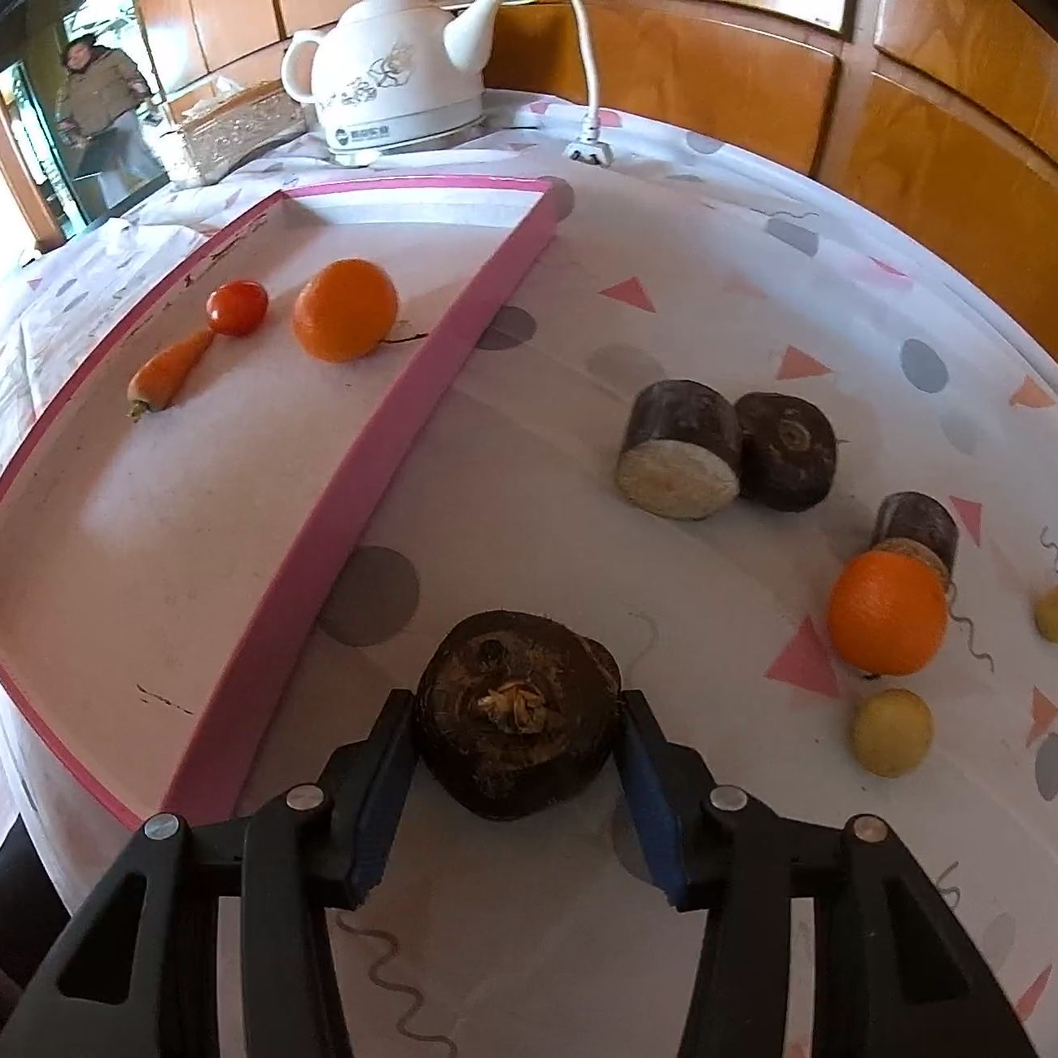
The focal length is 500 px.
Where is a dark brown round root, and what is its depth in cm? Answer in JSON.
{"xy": [518, 699], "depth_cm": 9.7}
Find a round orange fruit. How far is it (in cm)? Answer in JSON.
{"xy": [885, 604], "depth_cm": 10.6}
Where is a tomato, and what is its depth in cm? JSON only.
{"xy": [238, 306], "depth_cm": 17.6}
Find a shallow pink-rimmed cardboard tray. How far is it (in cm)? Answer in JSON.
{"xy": [143, 574], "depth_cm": 13.8}
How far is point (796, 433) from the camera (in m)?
0.137
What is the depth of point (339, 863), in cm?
6.2
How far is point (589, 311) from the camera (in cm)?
18.8
